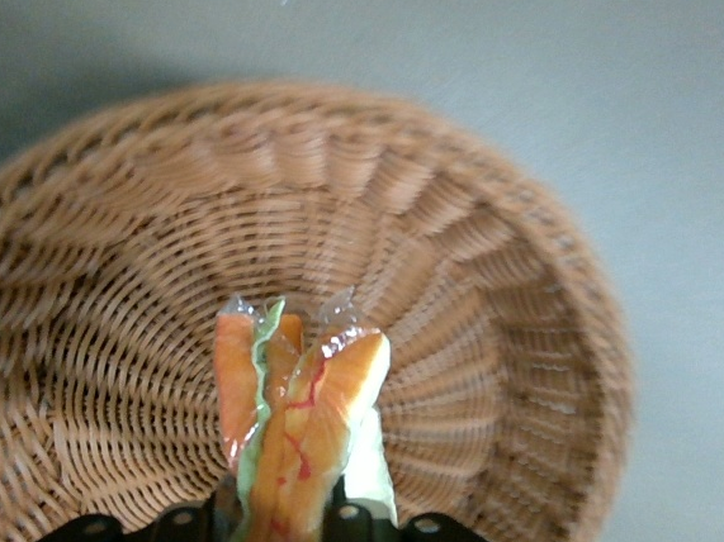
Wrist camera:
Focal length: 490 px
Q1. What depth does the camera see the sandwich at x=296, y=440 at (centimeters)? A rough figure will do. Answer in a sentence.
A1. From where the picture was taken, the sandwich at x=296, y=440 is about 12 cm away.

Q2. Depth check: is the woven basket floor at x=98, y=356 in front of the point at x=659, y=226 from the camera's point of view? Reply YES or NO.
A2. YES

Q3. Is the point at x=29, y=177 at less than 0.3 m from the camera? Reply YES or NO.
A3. YES

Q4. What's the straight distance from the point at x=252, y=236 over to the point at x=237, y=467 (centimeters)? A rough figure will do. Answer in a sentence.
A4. As the crow flies, the point at x=252, y=236 to the point at x=237, y=467 is 10 cm.

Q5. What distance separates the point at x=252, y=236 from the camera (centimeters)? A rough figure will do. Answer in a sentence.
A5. In this image, the depth of the point at x=252, y=236 is roughly 20 cm.

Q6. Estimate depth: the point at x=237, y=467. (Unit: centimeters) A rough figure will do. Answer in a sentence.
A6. Looking through the camera, the point at x=237, y=467 is about 12 cm away.

